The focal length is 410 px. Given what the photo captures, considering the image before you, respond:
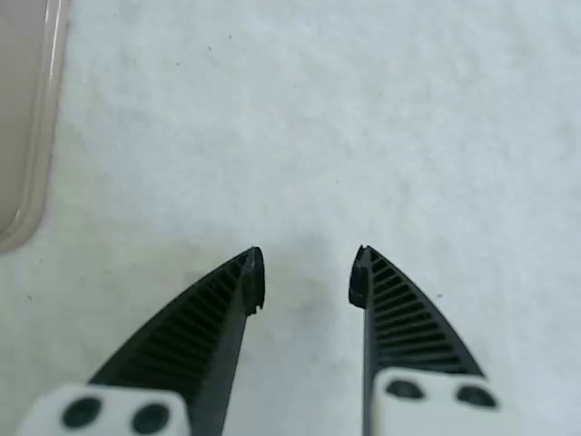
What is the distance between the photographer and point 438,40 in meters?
0.215

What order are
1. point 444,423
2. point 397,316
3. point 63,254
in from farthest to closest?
point 63,254 → point 397,316 → point 444,423

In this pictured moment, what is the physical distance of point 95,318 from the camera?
0.182 m

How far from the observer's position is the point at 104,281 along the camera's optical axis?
0.608 ft

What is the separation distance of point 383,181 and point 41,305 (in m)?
0.168

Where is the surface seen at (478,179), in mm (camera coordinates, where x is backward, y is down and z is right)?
(-208, -20, 91)

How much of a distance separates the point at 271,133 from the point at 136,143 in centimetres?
6.4

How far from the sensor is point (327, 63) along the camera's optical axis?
0.208m

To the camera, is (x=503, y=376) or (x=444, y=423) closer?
(x=444, y=423)

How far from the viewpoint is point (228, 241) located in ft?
0.634

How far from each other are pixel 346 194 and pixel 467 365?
0.124 m

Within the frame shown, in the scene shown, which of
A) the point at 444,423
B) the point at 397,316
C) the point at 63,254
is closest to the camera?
the point at 444,423

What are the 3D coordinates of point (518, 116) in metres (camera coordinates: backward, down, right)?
(-0.213, -0.053, 0.114)

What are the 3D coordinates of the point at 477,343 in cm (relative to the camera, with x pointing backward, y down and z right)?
(-19.8, 6.0, 8.6)

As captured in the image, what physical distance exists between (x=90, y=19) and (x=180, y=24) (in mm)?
44

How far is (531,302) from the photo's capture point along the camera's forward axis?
8.00 inches

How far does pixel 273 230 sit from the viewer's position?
196mm

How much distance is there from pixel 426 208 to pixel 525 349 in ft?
0.272

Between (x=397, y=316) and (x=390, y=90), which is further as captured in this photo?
(x=390, y=90)

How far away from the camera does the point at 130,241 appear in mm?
189

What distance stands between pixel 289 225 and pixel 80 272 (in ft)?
0.317

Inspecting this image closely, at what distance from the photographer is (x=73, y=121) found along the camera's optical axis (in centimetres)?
19.4
